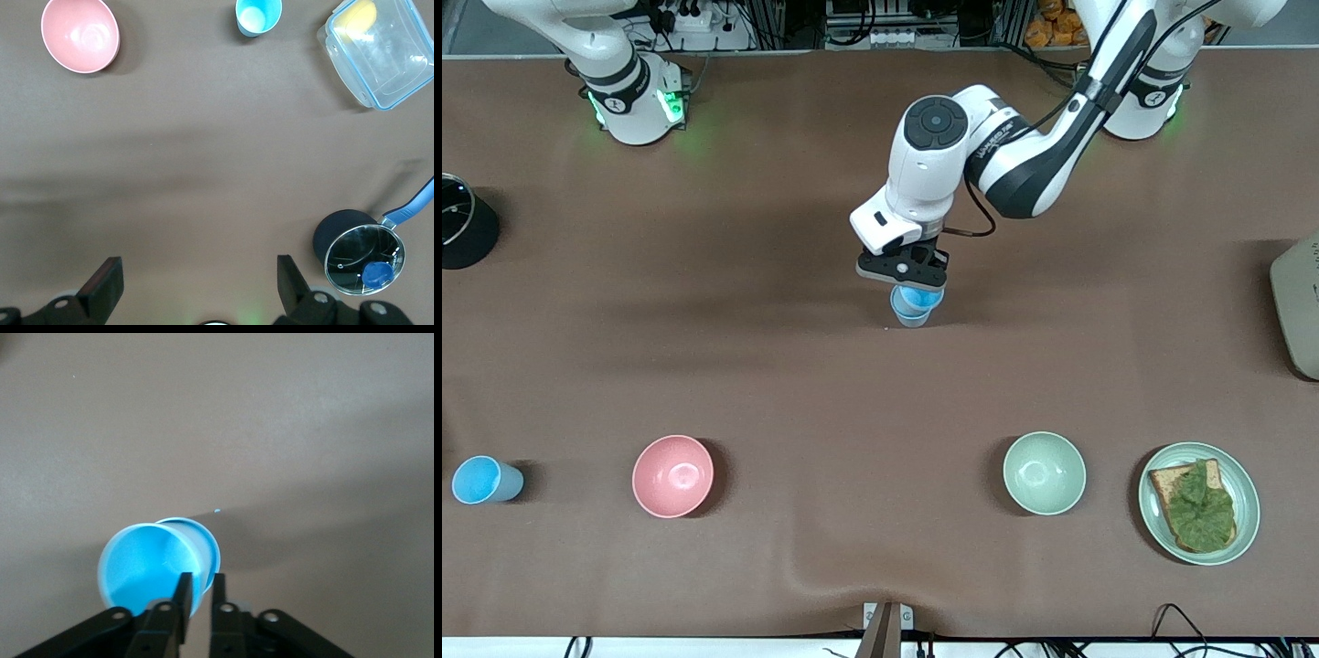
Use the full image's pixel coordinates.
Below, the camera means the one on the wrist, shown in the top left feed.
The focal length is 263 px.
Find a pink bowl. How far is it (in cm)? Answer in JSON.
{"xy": [79, 34], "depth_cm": 49.8}
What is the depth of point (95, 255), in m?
0.63
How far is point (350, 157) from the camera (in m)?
0.58
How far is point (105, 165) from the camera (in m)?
0.57
